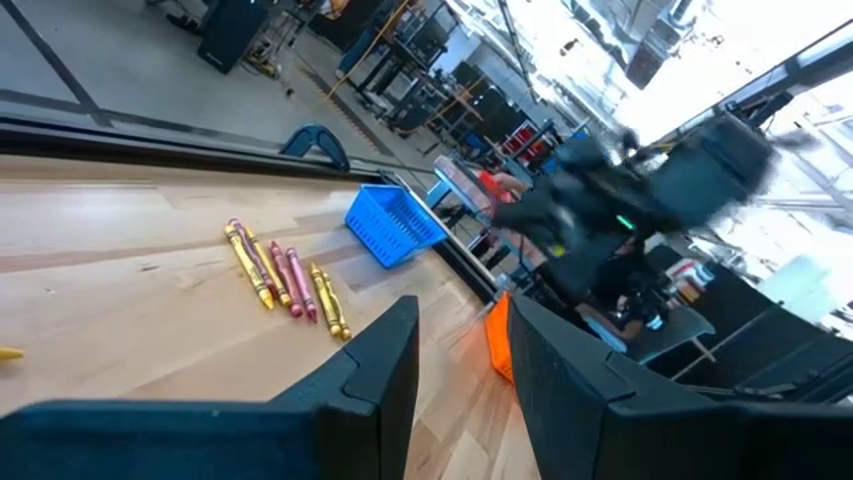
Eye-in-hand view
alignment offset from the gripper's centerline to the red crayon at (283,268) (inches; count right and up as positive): (-6, -4)
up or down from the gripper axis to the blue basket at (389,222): down
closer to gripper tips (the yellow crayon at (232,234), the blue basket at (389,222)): yellow crayon
